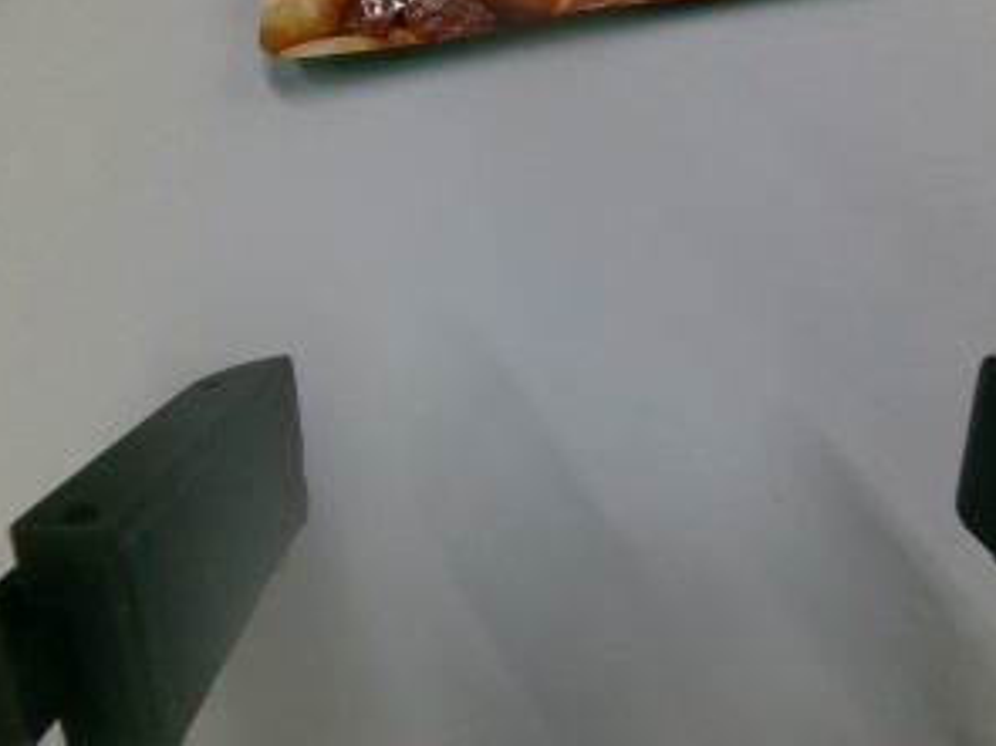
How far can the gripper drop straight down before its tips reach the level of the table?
The tips are 1.7 cm up.
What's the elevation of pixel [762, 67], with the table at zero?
It's 0.0 cm up.
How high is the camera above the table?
It's 11.9 cm up.
